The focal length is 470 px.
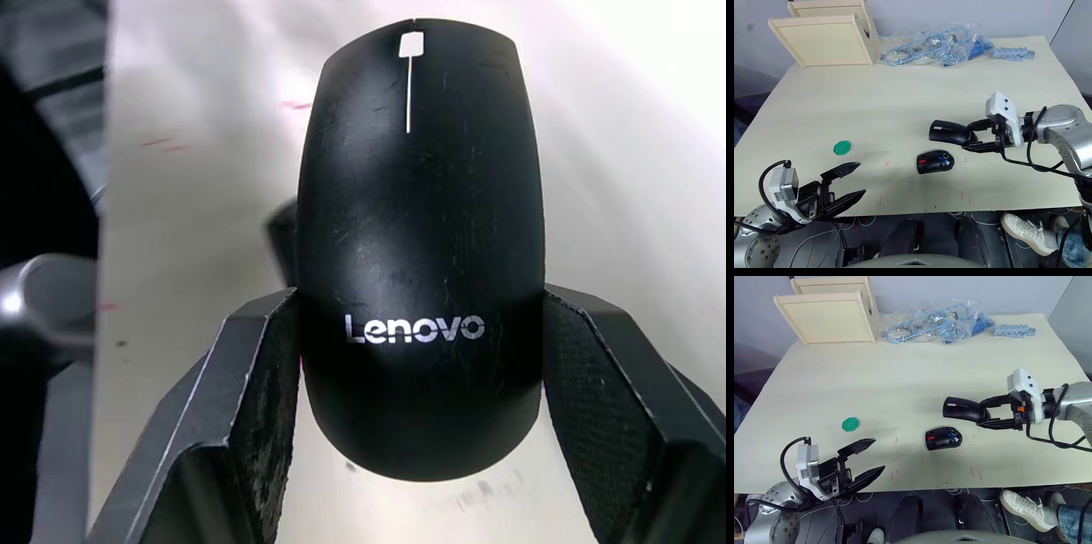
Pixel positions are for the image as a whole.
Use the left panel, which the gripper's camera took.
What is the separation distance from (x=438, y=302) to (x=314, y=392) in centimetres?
3.2

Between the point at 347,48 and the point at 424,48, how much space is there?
0.02 metres

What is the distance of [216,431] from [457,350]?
0.139 ft

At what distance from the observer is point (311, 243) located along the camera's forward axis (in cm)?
9.4

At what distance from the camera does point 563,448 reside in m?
0.08

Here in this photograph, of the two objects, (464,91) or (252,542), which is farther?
(464,91)

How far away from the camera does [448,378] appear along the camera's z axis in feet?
0.27

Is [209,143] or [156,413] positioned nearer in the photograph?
[156,413]

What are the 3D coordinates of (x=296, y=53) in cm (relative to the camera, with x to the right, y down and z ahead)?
(-4.8, -15.8, 33.8)

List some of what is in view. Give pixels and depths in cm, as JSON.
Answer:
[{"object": "plain black shell marked Lenovo", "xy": [419, 237], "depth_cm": 8.5}]

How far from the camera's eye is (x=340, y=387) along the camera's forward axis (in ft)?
0.29

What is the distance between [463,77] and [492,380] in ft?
0.20

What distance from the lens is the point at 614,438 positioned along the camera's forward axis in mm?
63

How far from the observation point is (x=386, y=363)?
8.3cm

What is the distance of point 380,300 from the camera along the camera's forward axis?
8.4 centimetres

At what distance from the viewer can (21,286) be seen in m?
0.38

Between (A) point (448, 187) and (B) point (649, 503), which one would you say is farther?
(A) point (448, 187)

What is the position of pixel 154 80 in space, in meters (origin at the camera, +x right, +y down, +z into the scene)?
(-0.150, -0.138, 0.337)
